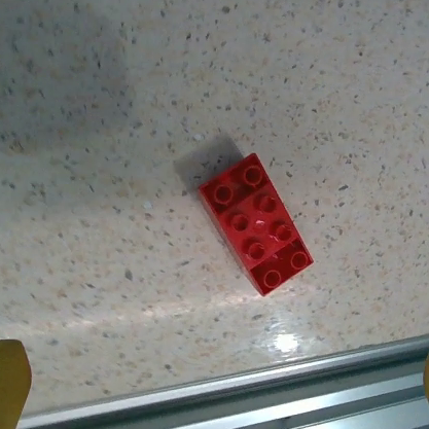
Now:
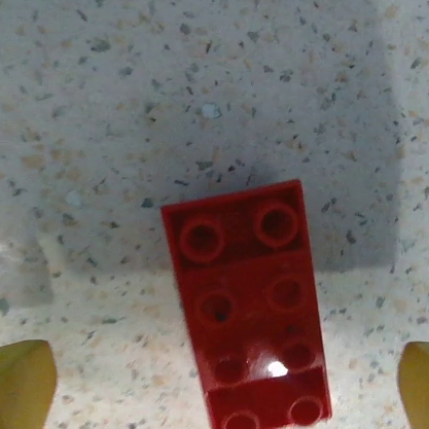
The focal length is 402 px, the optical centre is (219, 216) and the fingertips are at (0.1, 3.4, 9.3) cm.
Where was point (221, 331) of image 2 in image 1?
[246, 234]
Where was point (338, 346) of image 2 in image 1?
[305, 232]
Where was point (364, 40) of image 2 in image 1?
[257, 78]
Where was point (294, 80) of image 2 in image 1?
[233, 108]
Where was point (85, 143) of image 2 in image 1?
[145, 174]
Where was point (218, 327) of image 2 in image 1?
[243, 232]
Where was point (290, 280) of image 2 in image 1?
[268, 198]
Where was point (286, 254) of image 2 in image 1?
[262, 188]
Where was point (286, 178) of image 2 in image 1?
[248, 154]
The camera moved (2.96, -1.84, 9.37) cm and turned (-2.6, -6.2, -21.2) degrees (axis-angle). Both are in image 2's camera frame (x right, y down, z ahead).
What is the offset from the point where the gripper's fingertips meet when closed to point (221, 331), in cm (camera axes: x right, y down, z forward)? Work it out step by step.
In image 1: (246, 234)
Lens distortion: small
Without the rotation = (246, 234) rotated by (2.6, 6.2, 21.2) degrees = (284, 233)
Parallax in y = 233 − 331 = -98 px
Pixels from centre = 233 − 216 = 17 px
Depth = (focal length × move down − pixels from centre × move ahead) / parallax = (402 × (-1.84) − 17 × 9.37) / (-98) = (-739.68 − 159.29) / (-98) = -898.97 / (-98) = 9.2 cm
Right of the camera = (x − centre x) × depth / focal length = (221 − 219) × 9.2 / 402 = 0.0 cm
Down from the camera = (y − centre y) × depth / focal length = (331 − 216) × 9.2 / 402 = 2.6 cm
Offset = (right, down, depth) − fingertips = (0.0, 2.6, 9.2) − (0.1, 3.4, 9.3) = (-0.1, -0.8, -0.1) cm
Between the fingers? yes
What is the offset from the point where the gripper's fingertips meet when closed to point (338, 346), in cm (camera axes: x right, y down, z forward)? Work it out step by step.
In image 1: (305, 232)
Lens distortion: small
Without the rotation = (305, 232) rotated by (2.6, 6.2, 21.2) degrees = (342, 253)
Parallax in y = 253 − 346 = -93 px
Pixels from centre = 253 − 216 = 37 px
Depth = (focal length × move down − pixels from centre × move ahead) / parallax = (402 × (-1.84) − 37 × 9.37) / (-93) = (-739.68 − 346.69) / (-93) = -1086.37 / (-93) = 11.7 cm
Right of the camera = (x − centre x) × depth / focal length = (338 − 219) × 11.7 / 402 = 3.5 cm
Down from the camera = (y − centre y) × depth / focal length = (346 − 216) × 11.7 / 402 = 3.8 cm
Offset = (right, down, depth) − fingertips = (3.5, 3.8, 11.7) − (0.1, 3.4, 9.3) = (3.4, 0.4, 2.4) cm
Between the fingers? no
